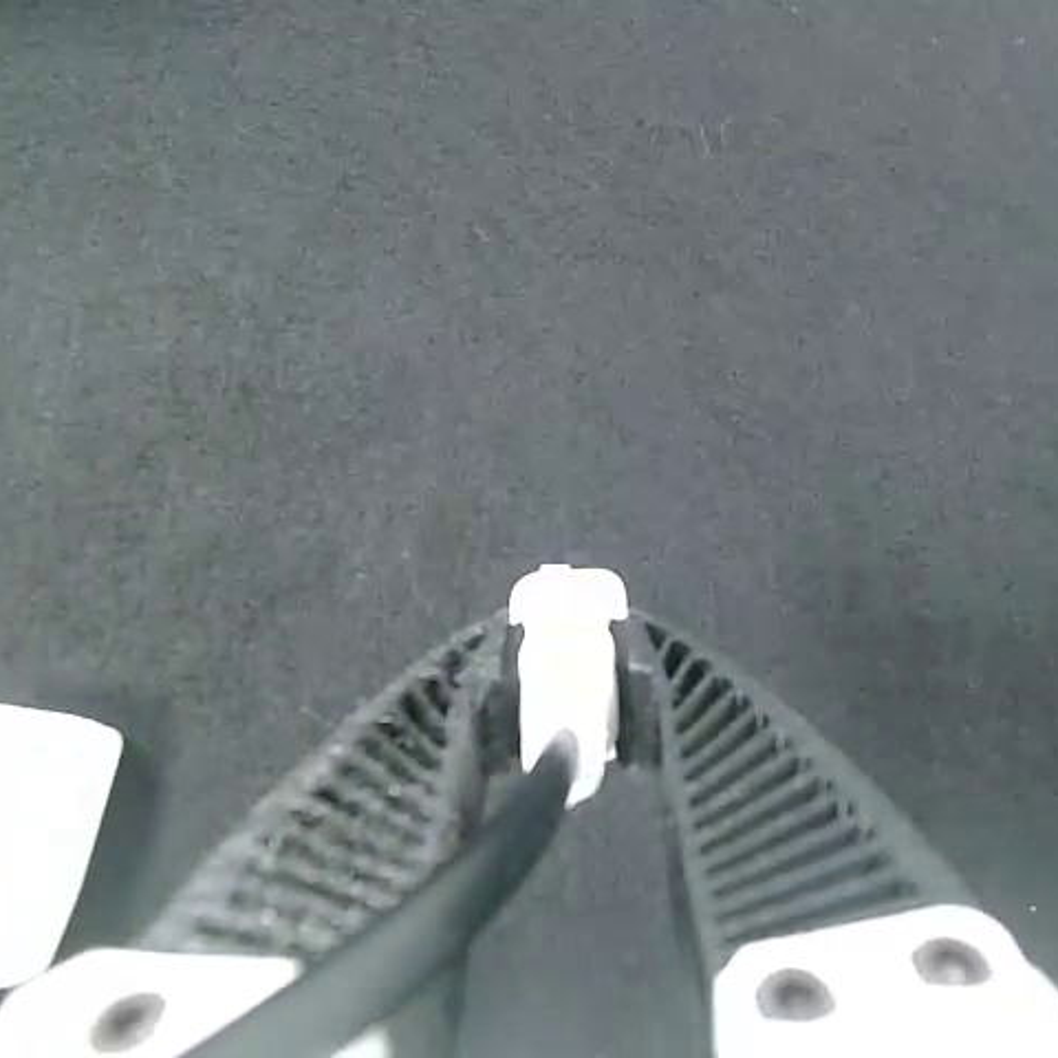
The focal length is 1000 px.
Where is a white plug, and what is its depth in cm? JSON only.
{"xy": [567, 607], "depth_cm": 12.7}
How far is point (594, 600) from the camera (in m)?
0.128
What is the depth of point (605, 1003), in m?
0.190
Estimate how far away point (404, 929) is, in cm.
7.9
